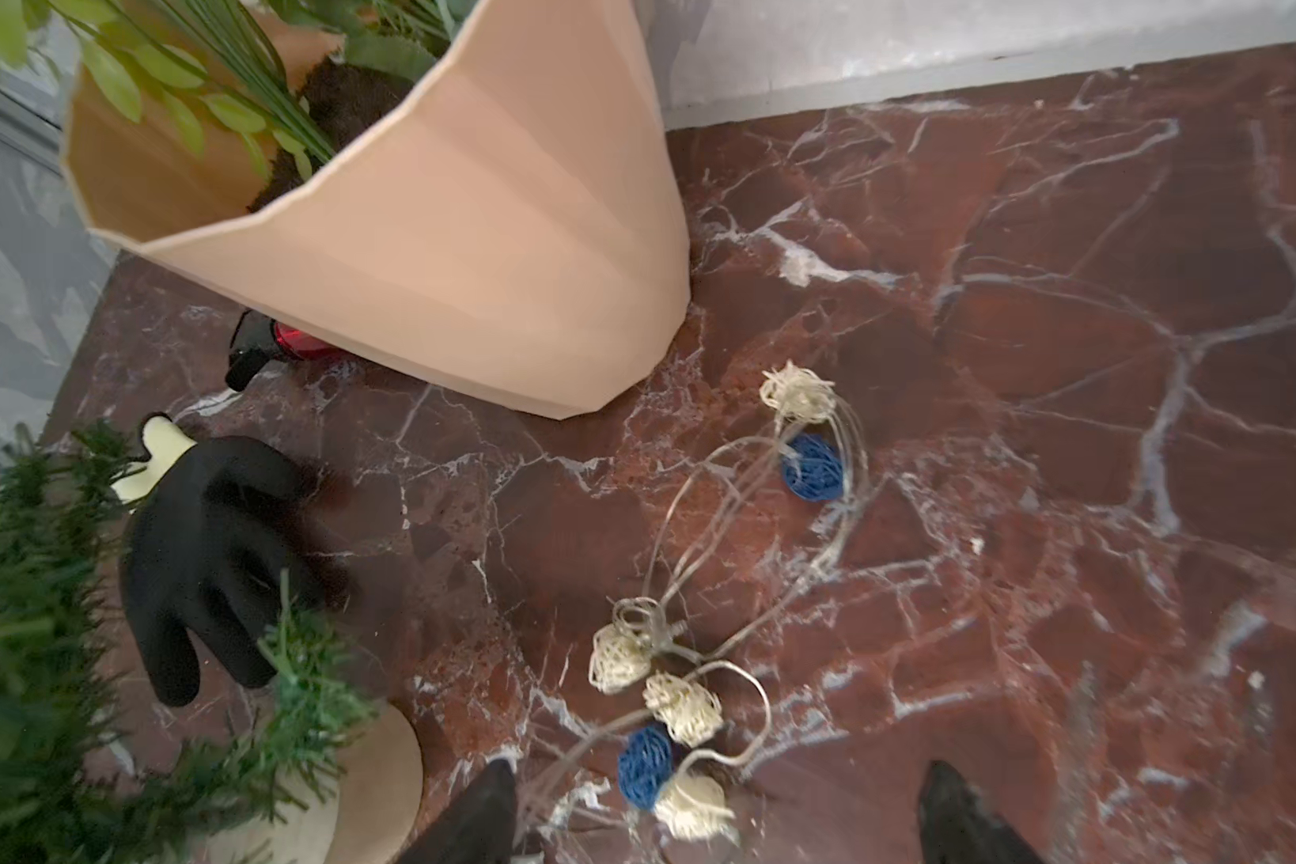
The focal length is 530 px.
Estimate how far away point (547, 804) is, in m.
0.264
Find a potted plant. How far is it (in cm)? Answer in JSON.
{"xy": [479, 245], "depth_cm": 16.9}
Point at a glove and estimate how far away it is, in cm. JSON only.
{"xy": [204, 548], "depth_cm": 33.5}
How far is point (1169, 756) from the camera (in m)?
0.200
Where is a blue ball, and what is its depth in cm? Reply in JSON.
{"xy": [811, 472], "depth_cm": 24.3}
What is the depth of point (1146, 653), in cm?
21.0
